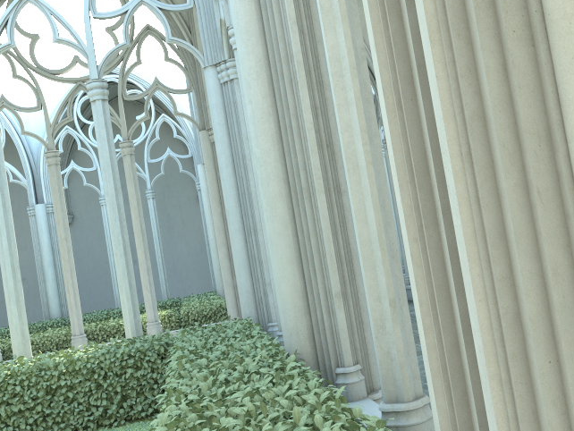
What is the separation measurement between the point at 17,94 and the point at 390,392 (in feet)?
74.0

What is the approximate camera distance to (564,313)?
1.48 meters

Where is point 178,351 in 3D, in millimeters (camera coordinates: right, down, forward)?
(-876, 1106, 6553)

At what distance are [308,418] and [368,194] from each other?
1.08 meters

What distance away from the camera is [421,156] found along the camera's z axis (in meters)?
1.97

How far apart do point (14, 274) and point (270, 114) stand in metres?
5.45

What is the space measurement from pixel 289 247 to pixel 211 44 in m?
5.30

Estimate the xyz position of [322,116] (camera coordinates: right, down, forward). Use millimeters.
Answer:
(237, -662, 5298)

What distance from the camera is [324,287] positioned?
5172 mm

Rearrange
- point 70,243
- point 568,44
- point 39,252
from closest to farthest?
point 568,44, point 70,243, point 39,252

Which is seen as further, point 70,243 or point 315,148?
point 70,243

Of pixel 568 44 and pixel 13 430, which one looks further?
pixel 13 430

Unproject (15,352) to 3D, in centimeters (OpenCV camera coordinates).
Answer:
(-316, 160, 959)

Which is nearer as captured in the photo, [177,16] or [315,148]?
[315,148]

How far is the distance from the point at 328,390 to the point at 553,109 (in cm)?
255

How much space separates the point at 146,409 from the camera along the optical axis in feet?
28.3

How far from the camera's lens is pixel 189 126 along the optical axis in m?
23.0

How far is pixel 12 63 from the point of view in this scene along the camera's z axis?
14378 millimetres

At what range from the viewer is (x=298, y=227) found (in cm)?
528

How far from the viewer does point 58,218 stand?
14.2 meters

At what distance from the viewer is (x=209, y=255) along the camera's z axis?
22.5 m

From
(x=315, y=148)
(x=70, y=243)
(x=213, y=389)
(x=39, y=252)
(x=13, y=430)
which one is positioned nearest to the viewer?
(x=213, y=389)

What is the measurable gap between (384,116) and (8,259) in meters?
8.37
